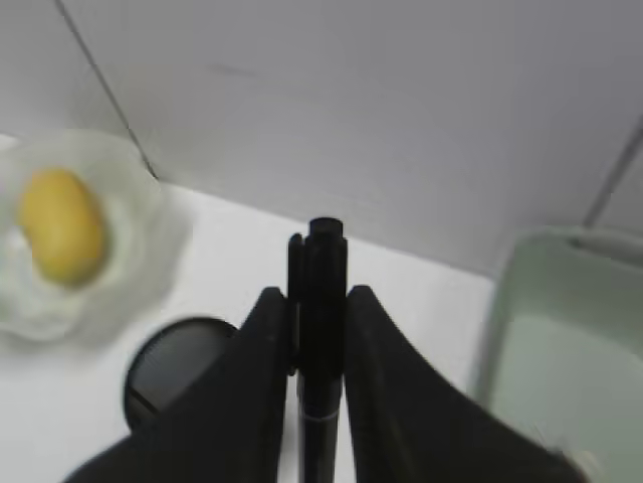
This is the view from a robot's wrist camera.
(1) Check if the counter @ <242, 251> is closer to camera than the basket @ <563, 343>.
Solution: No
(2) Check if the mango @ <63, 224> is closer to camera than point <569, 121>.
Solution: No
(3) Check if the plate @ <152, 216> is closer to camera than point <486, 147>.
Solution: No
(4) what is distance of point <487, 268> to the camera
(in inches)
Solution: The camera is 16.1 inches from point <487, 268>.
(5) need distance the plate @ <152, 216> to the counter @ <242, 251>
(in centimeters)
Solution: My estimate is 9.5 centimeters.
